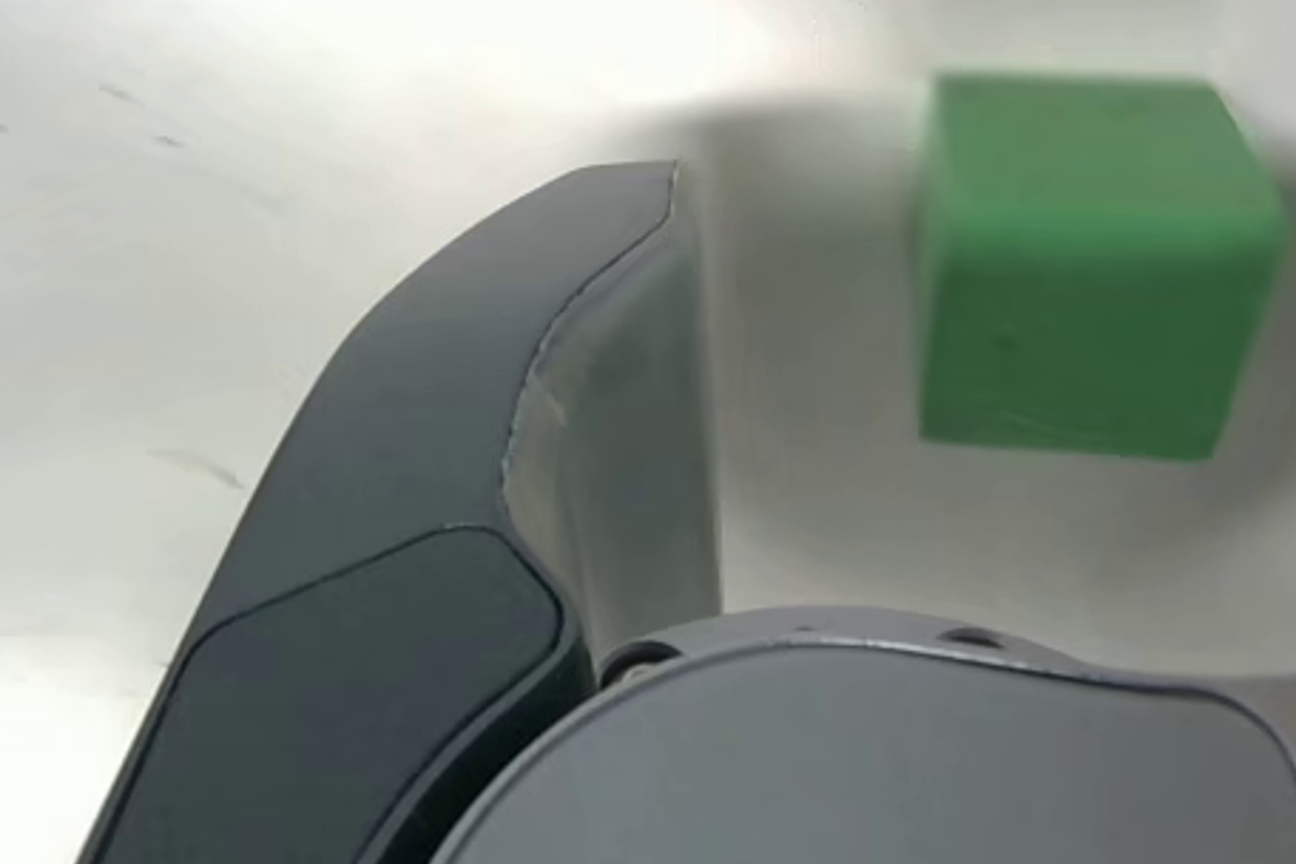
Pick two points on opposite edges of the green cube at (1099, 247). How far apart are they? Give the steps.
Real span: about 5.4 cm
Opposite edges: (1087, 451), (1110, 77)
Apparent span = sqrt((1110 - 1087)^2 + (451 - 77)^2) = 375 px
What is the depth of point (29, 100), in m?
0.191
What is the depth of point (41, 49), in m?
0.185
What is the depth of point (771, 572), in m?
0.233
